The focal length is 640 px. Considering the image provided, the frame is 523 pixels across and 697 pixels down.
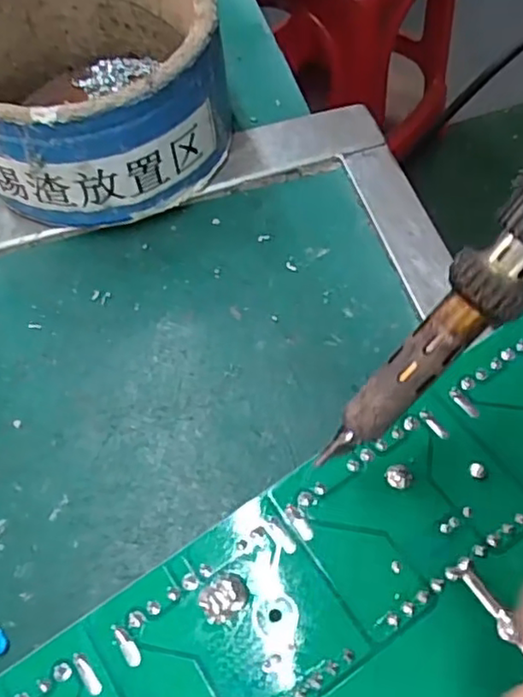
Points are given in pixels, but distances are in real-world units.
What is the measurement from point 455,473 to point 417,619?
42 mm

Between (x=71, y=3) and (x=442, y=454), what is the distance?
0.28 meters

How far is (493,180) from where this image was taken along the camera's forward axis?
1.25 meters

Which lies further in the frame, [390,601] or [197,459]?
[197,459]

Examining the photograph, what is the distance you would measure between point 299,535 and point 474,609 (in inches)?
1.96

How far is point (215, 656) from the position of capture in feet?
0.55

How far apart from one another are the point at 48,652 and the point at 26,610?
58mm

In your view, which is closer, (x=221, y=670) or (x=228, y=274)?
(x=221, y=670)

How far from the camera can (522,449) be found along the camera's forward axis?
0.19 metres

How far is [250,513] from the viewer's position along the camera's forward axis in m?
0.18

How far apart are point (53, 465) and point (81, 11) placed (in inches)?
8.95

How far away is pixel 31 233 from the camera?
11.80 inches

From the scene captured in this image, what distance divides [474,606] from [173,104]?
0.683 feet

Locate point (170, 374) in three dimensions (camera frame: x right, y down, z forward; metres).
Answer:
(-0.037, 0.011, 0.265)

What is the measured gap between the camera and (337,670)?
0.16m

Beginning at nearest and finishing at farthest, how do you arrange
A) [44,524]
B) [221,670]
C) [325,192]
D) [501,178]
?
[221,670]
[44,524]
[325,192]
[501,178]

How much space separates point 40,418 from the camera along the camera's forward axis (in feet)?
0.85

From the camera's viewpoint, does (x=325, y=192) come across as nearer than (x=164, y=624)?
No

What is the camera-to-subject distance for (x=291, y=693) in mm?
161

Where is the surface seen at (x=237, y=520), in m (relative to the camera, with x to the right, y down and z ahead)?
(-0.007, 0.050, 0.185)

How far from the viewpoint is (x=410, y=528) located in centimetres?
17.9

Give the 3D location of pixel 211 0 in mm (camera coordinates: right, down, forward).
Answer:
(-21, -145, 271)

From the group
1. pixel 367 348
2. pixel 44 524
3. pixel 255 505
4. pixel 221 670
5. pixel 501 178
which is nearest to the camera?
pixel 221 670
